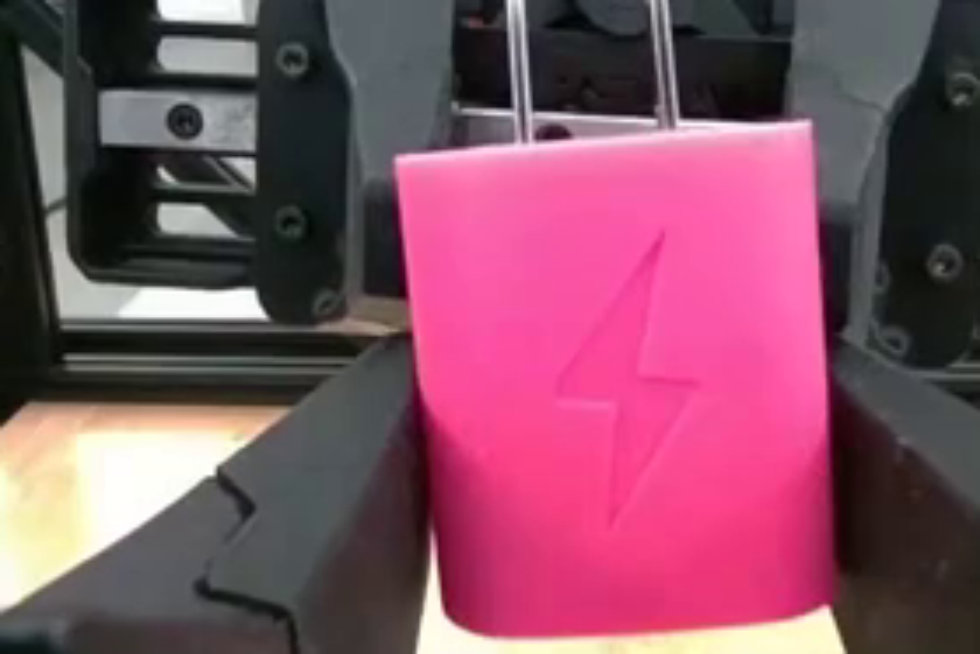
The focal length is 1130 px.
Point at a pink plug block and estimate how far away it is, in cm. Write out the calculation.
Pixel: (610, 257)
Edge pixels: (603, 141), (641, 632)
Apparent size = √((641 - 603)² + (632 - 141)²) = 492 px
True size ≈ 3.7 cm
Distance from the camera = focal length · true size / apparent size = 1130 · 3.7 / 492 = 8.5 cm
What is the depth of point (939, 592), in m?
0.075
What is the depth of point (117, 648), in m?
0.040
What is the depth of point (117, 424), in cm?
58.4
